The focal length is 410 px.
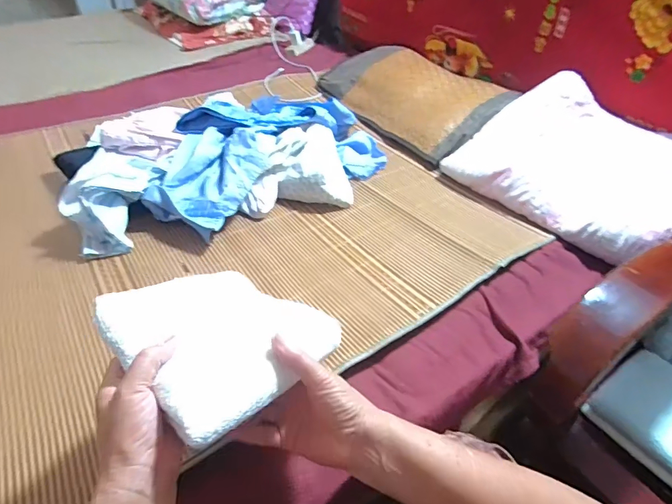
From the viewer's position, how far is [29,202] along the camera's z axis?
837 millimetres

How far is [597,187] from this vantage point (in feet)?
2.458

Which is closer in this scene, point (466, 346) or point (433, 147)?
point (466, 346)

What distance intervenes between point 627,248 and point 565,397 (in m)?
0.301

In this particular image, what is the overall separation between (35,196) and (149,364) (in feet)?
2.373

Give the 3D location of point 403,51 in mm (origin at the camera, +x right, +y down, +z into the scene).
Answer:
(218, -642, 1306)

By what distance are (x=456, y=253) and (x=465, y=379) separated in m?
0.233

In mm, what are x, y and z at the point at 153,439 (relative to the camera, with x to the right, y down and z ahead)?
(-141, 145, 320)

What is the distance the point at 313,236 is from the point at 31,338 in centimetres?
45.2

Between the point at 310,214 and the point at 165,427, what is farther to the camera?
the point at 310,214

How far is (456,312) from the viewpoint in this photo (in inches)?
24.06

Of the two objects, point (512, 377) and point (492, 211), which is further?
point (492, 211)

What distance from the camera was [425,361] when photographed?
0.564 meters

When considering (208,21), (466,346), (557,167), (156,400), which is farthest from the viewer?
(208,21)

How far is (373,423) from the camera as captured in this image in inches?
14.33

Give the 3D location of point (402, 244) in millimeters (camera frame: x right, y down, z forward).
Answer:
(123, -14, 745)

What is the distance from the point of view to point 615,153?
807 millimetres

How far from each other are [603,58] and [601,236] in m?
0.474

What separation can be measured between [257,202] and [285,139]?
6.13 inches

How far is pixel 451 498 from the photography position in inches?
13.51

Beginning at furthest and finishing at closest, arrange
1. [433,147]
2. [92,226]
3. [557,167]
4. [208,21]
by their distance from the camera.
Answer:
1. [208,21]
2. [433,147]
3. [557,167]
4. [92,226]

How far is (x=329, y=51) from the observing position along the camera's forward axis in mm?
1558

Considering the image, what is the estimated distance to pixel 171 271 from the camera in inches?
26.81
